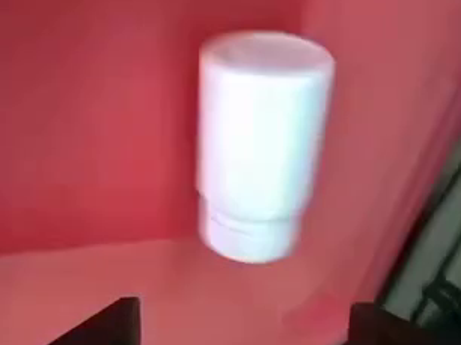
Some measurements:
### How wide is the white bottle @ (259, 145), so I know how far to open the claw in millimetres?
41mm

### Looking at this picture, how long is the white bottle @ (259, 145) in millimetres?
80mm

